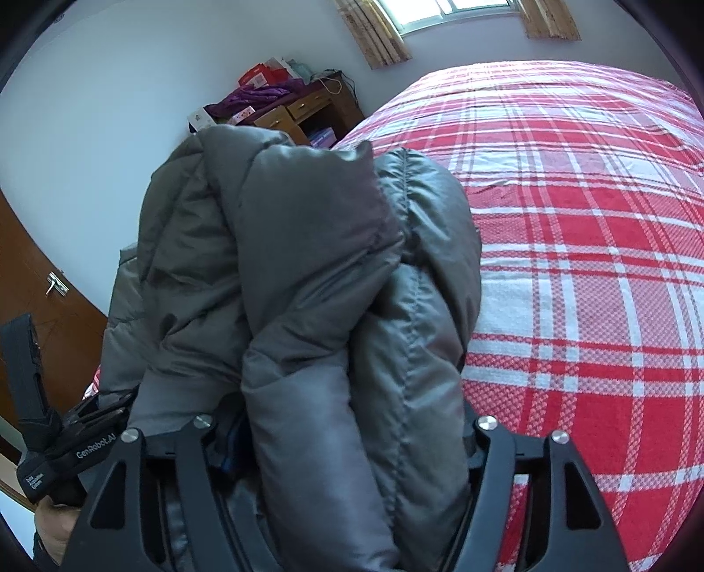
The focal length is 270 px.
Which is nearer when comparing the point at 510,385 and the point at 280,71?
the point at 510,385

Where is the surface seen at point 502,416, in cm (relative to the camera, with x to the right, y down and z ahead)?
(6.3, 4.6, 8.7)

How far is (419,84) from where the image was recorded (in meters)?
0.731

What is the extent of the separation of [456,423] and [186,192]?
14.6 centimetres

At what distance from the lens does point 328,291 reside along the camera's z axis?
0.095 meters

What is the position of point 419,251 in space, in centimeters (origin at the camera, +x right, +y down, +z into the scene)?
(3.0, -1.9, 10.4)

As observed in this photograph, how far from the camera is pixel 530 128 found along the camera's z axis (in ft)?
0.686

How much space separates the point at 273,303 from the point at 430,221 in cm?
7.4

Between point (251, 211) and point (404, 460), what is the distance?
0.104 m

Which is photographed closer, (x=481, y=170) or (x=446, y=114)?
(x=481, y=170)

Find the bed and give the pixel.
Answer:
(594, 264)

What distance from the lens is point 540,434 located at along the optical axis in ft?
0.243

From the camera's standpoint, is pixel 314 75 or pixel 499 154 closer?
pixel 499 154

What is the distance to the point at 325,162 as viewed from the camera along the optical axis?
0.090m

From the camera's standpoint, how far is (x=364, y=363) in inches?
3.52

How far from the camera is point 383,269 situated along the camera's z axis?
96 millimetres

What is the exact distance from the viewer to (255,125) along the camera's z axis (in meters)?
1.259

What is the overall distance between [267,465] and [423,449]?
49mm
